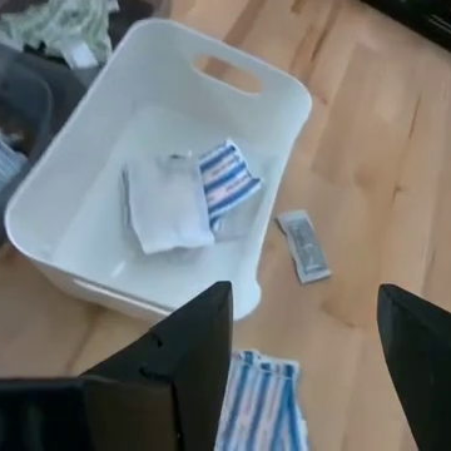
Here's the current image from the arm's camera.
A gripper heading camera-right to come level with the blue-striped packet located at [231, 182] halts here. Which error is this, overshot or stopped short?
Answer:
Overshot
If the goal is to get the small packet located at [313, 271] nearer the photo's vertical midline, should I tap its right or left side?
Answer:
Right
